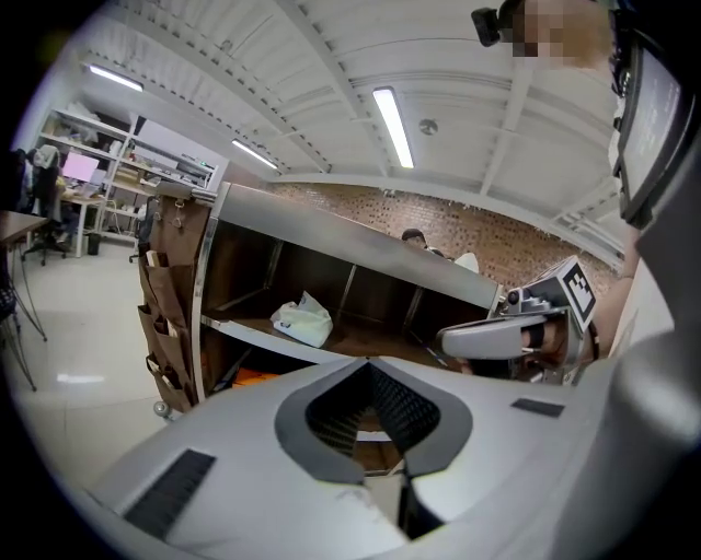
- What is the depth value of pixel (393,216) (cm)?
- 248.4 cm.
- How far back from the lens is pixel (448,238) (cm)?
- Maybe 215.6 cm.
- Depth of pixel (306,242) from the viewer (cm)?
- Roughly 28.9 cm.
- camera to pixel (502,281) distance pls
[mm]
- It's roughly 1827 mm from the lens.
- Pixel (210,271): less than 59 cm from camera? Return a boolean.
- True
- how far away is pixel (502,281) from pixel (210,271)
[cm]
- About 277.1 cm apart.
